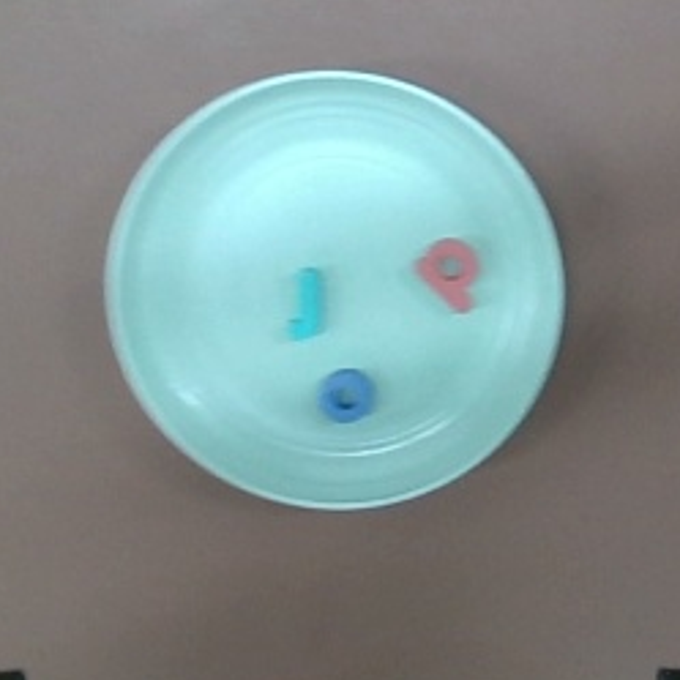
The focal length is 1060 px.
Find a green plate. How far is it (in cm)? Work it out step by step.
Pixel: (334, 260)
Edge pixels: (107, 289), (563, 289)
Apparent size = 563 - 107 = 456 px
Real size ≈ 19.8 cm
Distance from the camera = focal length · real size / apparent size = 1060 · 19.8 / 456 = 46.0 cm
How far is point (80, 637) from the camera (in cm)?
52.1
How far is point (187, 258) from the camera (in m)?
0.472
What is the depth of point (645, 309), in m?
0.491
